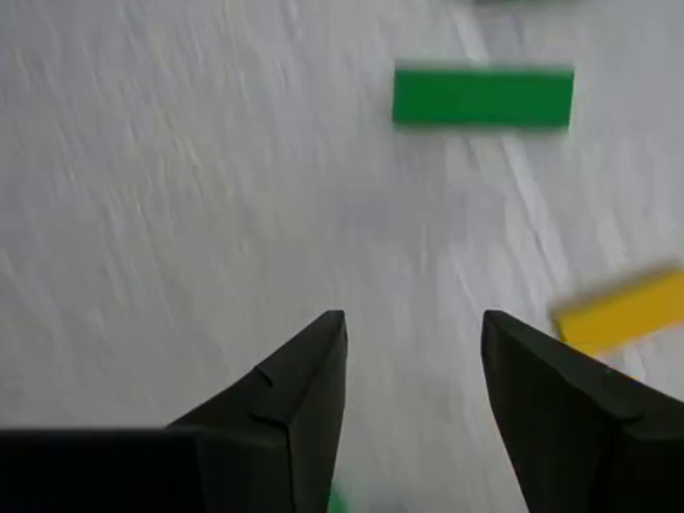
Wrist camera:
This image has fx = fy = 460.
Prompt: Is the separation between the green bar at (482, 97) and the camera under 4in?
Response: nope

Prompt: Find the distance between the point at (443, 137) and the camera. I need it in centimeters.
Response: I'd say 25.7cm.

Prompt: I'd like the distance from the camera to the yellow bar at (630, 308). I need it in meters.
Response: It's roughly 0.242m from the lens.

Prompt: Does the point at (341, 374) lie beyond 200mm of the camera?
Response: nope

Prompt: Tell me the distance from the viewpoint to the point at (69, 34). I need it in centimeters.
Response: It's 28.4cm away.

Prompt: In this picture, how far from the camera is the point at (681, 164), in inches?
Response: It's roughly 9.4in from the lens.

